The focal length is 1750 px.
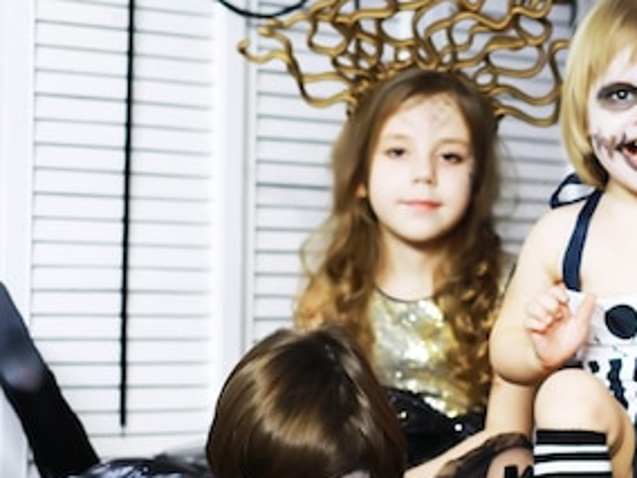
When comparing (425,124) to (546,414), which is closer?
(546,414)

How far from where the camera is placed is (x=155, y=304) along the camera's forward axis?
9.12ft

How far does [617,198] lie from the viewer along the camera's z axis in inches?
88.2

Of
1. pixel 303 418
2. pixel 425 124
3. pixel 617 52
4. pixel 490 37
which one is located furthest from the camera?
pixel 490 37

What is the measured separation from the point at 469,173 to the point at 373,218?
180mm

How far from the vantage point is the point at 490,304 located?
2613 millimetres

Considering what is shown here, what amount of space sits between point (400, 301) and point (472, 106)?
31cm

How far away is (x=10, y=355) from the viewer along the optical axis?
2.56 metres

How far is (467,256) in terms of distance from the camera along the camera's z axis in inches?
104

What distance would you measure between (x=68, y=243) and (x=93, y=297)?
0.09 metres

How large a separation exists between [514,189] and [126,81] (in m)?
0.73

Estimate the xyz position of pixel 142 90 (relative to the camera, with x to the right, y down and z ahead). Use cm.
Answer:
(-28, -23, 279)

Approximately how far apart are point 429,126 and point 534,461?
2.12 ft

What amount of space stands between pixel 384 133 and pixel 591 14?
0.47 m

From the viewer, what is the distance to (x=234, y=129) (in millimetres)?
2855

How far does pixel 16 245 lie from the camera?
265cm

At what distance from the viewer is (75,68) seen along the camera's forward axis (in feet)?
8.93

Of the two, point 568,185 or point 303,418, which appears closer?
point 303,418

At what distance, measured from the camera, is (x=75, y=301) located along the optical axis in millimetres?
2705

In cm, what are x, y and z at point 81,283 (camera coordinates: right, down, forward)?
(-36, 7, 271)

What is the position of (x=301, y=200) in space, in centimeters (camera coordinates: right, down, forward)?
(-3, -6, 293)

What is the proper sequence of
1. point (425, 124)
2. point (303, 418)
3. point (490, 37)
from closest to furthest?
point (303, 418) < point (425, 124) < point (490, 37)
